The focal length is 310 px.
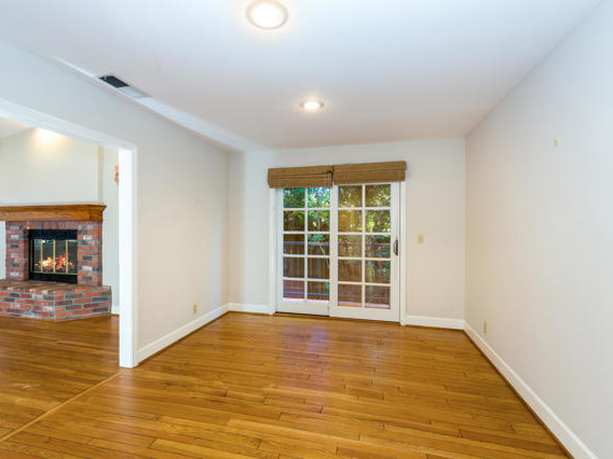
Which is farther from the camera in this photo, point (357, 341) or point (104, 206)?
point (104, 206)

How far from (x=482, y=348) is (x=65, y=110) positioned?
14.0 ft

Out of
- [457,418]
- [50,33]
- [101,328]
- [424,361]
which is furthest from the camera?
[101,328]

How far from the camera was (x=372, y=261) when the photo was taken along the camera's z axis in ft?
13.9

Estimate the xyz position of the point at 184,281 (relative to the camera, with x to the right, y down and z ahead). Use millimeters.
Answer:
(-1453, 618, 3586)

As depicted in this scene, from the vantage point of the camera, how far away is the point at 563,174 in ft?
6.24

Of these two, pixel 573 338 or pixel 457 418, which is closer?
pixel 573 338

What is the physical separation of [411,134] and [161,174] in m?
2.92

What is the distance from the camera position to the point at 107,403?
2.23m

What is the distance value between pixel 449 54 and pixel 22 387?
406cm

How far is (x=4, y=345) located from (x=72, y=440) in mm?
2380

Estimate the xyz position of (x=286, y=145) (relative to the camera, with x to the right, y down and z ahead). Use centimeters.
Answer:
(-29, -117, 428)

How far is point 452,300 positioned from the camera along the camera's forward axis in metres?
3.97

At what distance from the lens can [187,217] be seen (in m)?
3.64

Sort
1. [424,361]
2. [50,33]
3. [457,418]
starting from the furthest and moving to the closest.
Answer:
1. [424,361]
2. [457,418]
3. [50,33]

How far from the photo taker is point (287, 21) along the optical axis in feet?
5.44

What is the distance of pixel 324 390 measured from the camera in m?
2.48

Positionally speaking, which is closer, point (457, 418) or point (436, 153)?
point (457, 418)

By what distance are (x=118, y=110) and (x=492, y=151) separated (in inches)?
137

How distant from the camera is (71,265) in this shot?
4.77 meters

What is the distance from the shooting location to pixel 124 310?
2.80m

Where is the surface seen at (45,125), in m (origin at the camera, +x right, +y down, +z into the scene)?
(-1.83, -0.73, 2.09)

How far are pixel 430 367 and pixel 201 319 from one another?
2.73m
